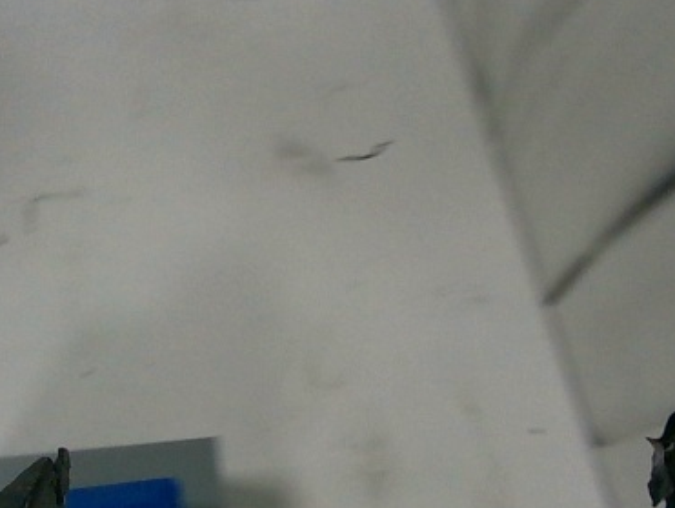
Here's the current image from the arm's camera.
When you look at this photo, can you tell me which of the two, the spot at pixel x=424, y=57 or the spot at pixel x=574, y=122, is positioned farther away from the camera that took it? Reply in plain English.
The spot at pixel x=424, y=57 is further.
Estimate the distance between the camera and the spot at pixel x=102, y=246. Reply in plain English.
The depth is 14.0 inches.
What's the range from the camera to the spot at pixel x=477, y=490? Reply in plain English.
14.4 inches from the camera.
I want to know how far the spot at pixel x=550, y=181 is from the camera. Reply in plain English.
That's 15.1 inches.
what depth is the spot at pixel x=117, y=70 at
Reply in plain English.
Roughly 16.0 inches.
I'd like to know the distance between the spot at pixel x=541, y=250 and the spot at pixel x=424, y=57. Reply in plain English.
Somewhere around 6.4 inches.
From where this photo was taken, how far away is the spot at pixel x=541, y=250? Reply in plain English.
Its depth is about 16.0 inches.
